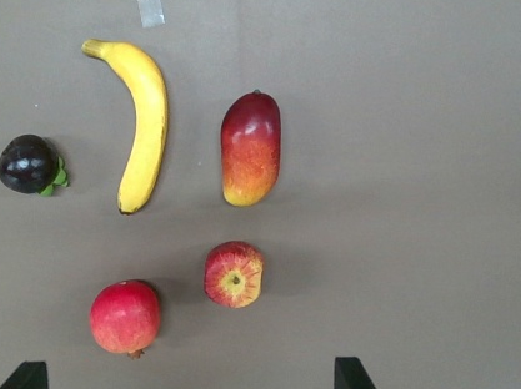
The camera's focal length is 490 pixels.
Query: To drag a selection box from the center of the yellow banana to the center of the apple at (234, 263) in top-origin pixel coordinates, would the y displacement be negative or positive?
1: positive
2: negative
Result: 1
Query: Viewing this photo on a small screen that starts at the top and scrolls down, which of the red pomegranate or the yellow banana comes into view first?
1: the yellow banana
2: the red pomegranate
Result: 1
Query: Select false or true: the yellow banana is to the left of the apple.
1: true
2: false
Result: 1
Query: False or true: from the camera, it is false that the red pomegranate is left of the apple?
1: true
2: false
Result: 2
